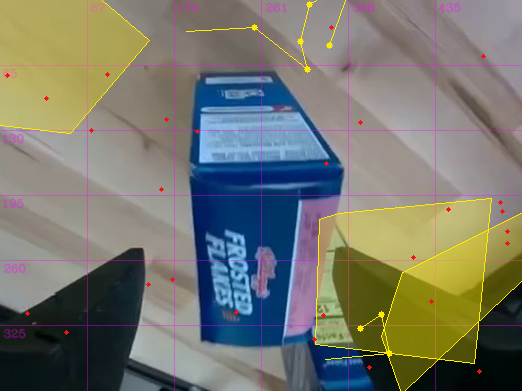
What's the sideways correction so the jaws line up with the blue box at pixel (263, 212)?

right by 0.3 centimetres

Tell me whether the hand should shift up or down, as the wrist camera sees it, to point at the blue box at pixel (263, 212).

up

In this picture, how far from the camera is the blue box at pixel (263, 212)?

around 10.5 centimetres

